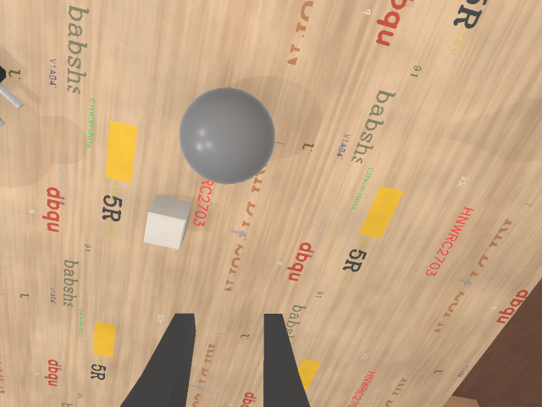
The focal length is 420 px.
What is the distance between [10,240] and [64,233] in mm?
44

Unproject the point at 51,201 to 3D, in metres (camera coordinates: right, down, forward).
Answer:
(-0.160, -0.002, 0.309)

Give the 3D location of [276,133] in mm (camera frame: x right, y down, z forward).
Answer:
(4, -46, 282)

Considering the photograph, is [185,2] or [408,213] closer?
[185,2]

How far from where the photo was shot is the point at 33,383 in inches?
16.32

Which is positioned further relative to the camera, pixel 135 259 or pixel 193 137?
pixel 135 259

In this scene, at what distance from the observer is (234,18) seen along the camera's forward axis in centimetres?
24.5

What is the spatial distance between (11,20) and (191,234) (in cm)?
17.6

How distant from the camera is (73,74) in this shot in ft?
0.86

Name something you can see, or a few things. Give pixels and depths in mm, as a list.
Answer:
- ball (227, 136): 225 mm
- cube (167, 222): 287 mm

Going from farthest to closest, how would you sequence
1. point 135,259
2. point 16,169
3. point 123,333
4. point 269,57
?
point 123,333 → point 135,259 → point 16,169 → point 269,57

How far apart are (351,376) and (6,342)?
32.1cm

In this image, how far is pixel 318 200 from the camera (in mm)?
308

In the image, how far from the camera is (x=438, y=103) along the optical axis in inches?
10.69

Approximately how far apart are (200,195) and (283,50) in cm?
11.6

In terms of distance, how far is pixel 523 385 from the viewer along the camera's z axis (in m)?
1.63

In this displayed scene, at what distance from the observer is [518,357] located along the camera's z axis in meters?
1.55

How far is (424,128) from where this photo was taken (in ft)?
0.92
